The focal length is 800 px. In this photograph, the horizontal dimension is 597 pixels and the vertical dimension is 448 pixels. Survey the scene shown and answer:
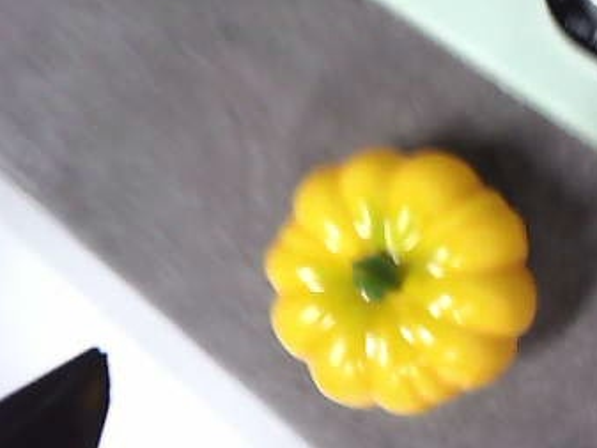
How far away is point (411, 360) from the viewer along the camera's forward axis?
0.223m

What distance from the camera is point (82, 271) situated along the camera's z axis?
33.1cm

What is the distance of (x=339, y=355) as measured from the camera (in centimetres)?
23.3

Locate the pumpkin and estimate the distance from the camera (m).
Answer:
(403, 278), 0.224 m

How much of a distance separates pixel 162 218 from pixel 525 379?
0.149 meters

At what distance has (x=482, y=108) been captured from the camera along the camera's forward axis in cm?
26.5

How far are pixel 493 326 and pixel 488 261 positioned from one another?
18mm

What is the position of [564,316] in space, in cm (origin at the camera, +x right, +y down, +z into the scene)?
(8.6, 3.0, 25.4)

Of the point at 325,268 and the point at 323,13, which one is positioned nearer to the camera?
the point at 325,268

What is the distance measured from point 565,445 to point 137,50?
21.5 centimetres

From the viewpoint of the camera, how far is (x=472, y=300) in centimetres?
21.5

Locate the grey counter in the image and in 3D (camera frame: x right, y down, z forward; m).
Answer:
(103, 77), at (-0.078, -0.059, 0.327)

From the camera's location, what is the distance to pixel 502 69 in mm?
208

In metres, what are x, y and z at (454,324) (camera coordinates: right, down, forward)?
(0.043, 0.028, 0.218)

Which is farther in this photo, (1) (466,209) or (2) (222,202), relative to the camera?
(2) (222,202)

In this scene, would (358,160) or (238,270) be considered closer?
(358,160)

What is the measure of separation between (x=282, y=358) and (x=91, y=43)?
149 mm

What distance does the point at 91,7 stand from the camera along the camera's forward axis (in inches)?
12.98

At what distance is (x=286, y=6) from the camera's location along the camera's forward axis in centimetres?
29.4
